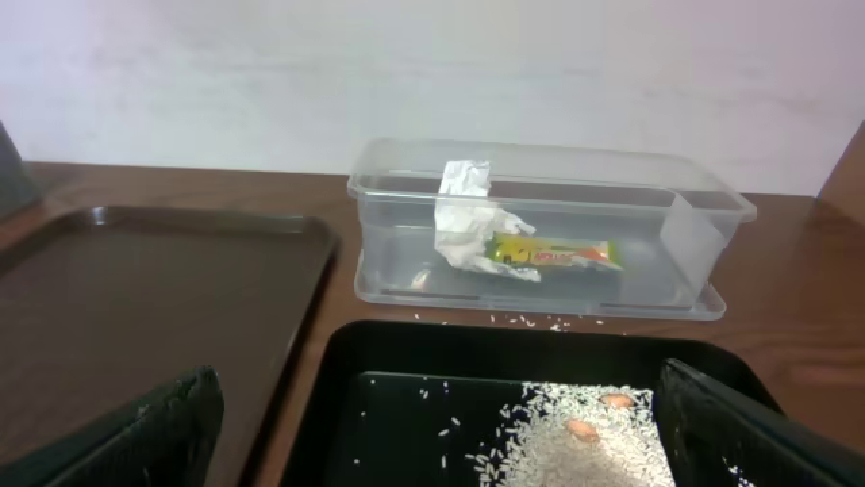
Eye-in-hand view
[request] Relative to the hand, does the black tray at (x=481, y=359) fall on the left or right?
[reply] Right.
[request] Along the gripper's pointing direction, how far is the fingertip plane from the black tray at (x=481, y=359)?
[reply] 0.173m.
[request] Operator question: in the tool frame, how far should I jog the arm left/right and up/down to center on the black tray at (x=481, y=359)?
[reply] Right by 0.036m and down by 0.131m.
